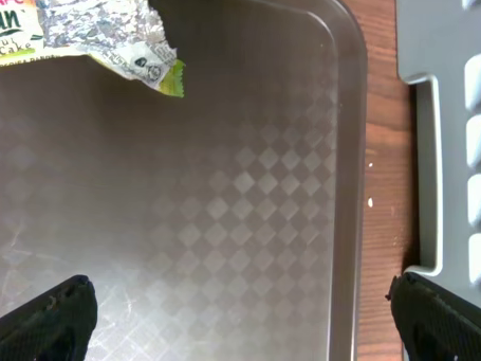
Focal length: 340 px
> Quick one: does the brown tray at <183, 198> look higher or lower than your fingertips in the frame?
Higher.
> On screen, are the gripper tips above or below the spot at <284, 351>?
Above.
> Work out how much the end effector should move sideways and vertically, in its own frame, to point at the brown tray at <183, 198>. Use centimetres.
3.7cm to the left, then 4.1cm down.
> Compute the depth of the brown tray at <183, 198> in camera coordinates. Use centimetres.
About 22.1cm.
